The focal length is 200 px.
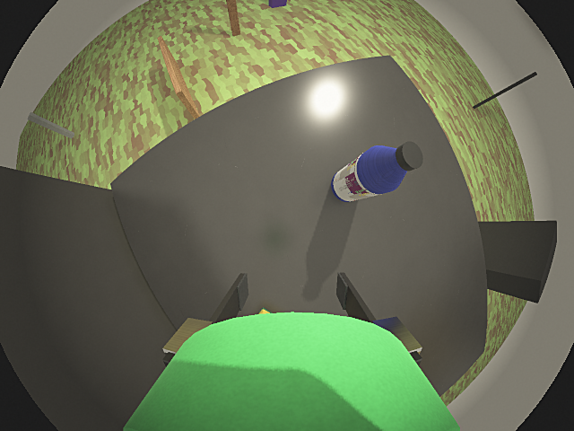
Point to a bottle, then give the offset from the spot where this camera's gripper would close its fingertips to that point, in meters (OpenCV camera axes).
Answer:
(376, 171), offset (0.102, -0.107, 0.062)

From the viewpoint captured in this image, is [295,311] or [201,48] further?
[201,48]

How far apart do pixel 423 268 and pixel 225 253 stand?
0.453m

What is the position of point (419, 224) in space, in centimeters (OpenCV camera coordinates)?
(30.8, 2.2, 38.3)

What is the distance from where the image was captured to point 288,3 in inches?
53.19

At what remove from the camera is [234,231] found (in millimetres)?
355

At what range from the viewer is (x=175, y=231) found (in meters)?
0.346

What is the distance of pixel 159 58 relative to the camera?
1.237 m

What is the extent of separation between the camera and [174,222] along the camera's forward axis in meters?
0.346

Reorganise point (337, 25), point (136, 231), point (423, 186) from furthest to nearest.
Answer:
point (337, 25) → point (423, 186) → point (136, 231)

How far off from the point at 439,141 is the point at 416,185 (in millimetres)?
179

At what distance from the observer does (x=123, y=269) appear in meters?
0.314

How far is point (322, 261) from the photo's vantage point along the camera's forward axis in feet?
1.196

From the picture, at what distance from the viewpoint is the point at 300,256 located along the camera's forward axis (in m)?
0.362

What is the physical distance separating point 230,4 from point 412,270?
2108 millimetres

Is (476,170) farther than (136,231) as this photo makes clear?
Yes

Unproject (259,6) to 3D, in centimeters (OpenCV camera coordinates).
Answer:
(-32.0, -244.1, 132.5)

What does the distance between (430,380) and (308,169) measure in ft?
2.741
